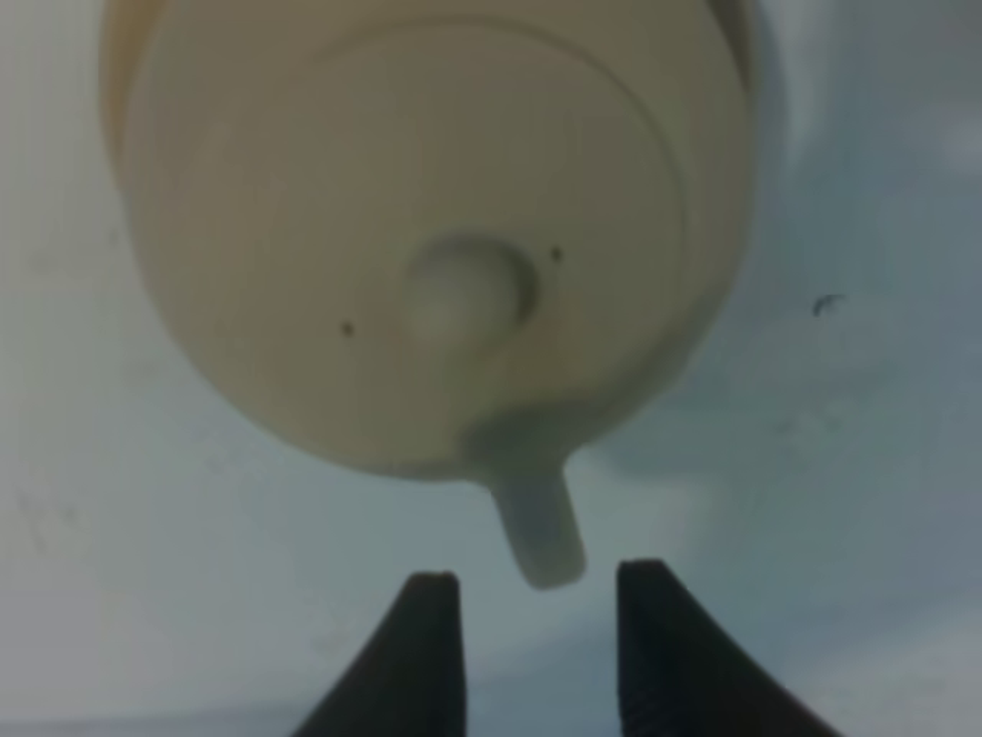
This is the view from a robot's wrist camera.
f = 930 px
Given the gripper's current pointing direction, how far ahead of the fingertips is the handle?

0.023 meters

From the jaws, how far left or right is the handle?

Right: 0.004 meters

